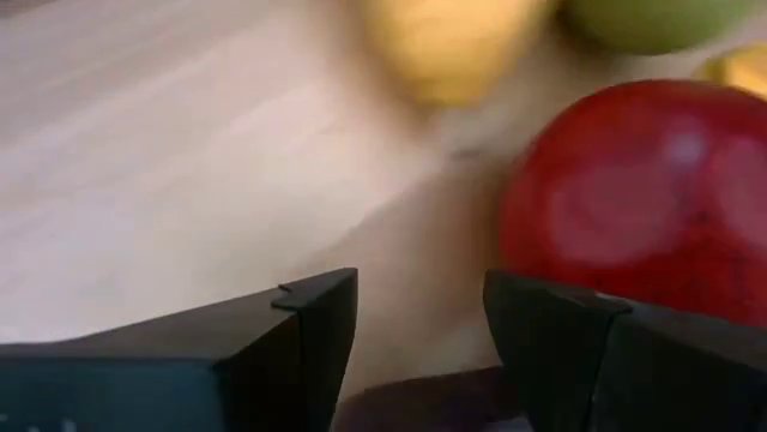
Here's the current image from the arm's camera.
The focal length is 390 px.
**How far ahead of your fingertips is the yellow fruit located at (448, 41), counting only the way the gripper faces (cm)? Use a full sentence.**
In the pointing direction, the distance still to close between the jaws and the yellow fruit located at (448, 41) is 4 centimeters.

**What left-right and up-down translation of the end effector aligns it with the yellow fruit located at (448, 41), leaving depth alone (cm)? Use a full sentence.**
For the TCP to aim directly at the yellow fruit located at (448, 41), the required in-plane correction is 1 centimeter to the right and 7 centimeters up.

